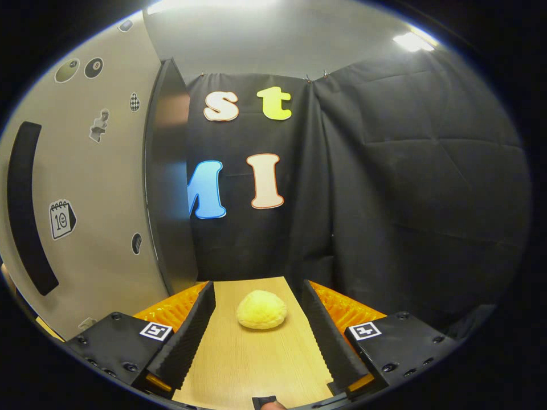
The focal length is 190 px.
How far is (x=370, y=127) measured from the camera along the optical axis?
66.4 cm

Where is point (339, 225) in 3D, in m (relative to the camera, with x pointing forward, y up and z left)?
(0.825, -0.098, -0.308)

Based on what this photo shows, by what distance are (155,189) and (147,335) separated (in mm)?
341

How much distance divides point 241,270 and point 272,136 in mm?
760

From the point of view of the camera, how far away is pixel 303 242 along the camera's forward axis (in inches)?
35.58

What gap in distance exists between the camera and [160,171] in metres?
0.351

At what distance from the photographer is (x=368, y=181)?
713 millimetres

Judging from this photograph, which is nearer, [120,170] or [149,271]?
[120,170]

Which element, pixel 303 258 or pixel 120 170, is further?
pixel 303 258

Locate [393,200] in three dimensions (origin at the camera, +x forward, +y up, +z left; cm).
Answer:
(64.0, 3.5, -47.9)

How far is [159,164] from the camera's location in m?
0.344

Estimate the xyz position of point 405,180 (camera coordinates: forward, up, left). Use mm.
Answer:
(598, 124, -520)

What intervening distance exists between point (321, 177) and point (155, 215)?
0.736m

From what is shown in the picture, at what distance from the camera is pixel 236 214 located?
837 millimetres

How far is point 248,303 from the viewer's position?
44.8cm

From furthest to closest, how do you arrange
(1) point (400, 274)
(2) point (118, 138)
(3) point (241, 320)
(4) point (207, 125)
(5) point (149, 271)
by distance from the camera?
(4) point (207, 125)
(1) point (400, 274)
(3) point (241, 320)
(5) point (149, 271)
(2) point (118, 138)

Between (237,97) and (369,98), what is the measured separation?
638 millimetres

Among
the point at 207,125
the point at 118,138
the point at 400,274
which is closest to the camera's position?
the point at 118,138

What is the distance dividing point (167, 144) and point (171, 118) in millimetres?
92

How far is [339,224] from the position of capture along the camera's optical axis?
2.707 feet

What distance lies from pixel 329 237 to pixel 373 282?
337 millimetres

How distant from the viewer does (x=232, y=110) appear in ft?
2.653
